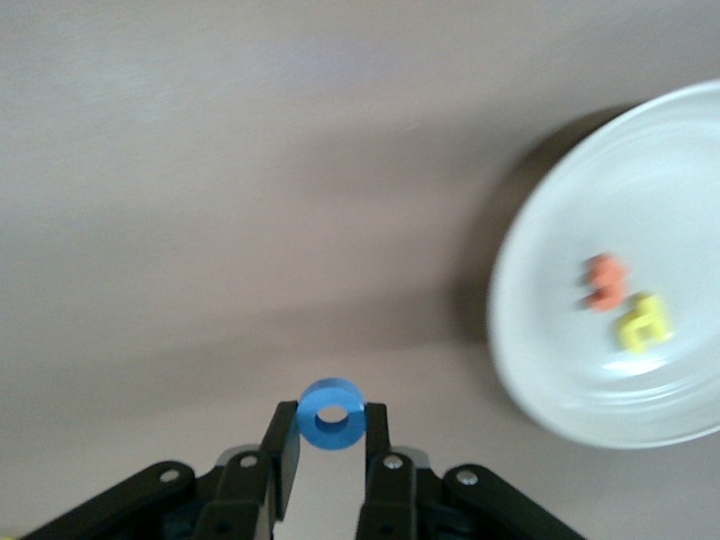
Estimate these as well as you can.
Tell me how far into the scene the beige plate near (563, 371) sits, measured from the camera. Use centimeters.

25.2cm

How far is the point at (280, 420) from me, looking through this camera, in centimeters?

14.4cm

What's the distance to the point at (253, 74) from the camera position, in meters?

0.198m

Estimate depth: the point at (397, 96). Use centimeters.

20.4cm

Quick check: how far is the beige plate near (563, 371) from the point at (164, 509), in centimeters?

22.2cm

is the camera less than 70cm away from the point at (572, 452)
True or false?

True

